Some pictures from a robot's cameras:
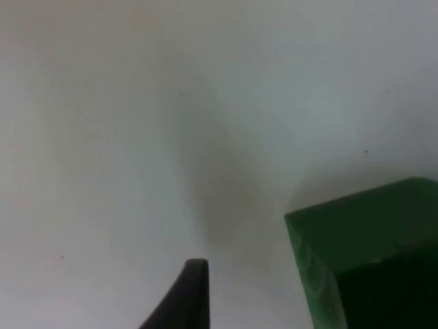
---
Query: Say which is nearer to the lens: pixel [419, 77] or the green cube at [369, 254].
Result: green cube at [369, 254]
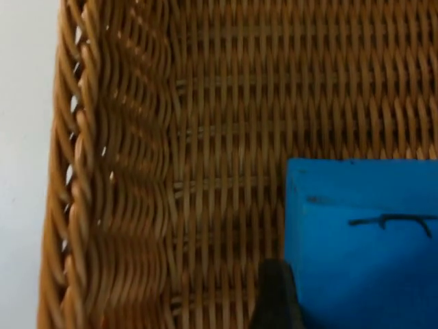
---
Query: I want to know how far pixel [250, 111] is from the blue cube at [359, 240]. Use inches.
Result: 4.4
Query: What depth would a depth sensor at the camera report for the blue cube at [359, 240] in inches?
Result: 3.6
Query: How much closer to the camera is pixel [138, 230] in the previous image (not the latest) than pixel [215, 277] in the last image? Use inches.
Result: 1.2
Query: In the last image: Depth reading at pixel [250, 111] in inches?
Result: 7.6
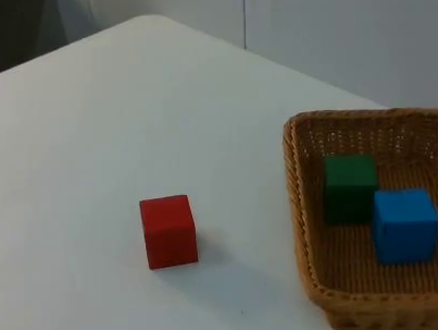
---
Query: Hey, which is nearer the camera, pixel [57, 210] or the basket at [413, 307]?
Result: basket at [413, 307]
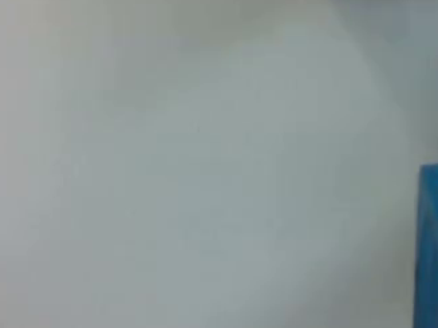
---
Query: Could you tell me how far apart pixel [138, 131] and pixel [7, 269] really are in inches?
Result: 3.2
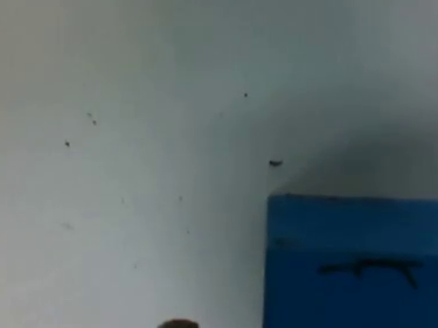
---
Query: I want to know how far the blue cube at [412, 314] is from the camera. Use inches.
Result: 4.8
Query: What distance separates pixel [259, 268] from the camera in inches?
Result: 6.8
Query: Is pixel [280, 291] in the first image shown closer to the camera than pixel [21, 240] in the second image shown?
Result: yes
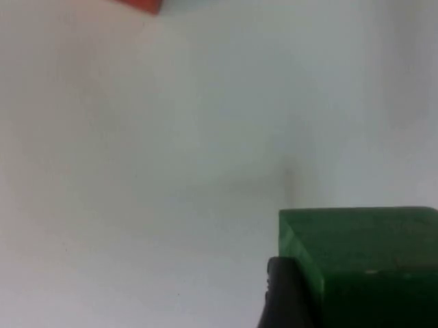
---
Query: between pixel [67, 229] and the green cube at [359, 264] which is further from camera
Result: pixel [67, 229]
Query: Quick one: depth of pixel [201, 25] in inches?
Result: 7.5
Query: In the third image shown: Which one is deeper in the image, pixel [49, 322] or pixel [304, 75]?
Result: pixel [304, 75]
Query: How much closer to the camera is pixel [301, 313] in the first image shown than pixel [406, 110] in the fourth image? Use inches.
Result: 8.1
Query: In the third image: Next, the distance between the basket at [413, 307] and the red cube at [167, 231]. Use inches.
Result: 9.2
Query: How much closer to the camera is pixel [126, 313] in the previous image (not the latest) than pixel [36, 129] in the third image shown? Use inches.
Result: 26.9
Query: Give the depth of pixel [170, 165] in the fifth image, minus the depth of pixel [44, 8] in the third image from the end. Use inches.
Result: -8.6
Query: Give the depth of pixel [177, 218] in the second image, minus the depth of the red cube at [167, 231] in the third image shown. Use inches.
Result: -17.1
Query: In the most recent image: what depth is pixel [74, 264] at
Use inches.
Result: 7.7
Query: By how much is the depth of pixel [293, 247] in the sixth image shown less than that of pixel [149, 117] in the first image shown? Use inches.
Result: 0.9
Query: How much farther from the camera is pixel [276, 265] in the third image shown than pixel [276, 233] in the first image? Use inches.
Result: 19.3
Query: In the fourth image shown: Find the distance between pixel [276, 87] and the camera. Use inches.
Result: 14.6
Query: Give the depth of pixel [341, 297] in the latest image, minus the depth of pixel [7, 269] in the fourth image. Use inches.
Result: -10.4
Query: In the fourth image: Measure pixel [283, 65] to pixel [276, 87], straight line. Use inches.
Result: 0.5
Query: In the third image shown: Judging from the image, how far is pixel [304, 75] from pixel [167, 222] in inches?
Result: 16.0
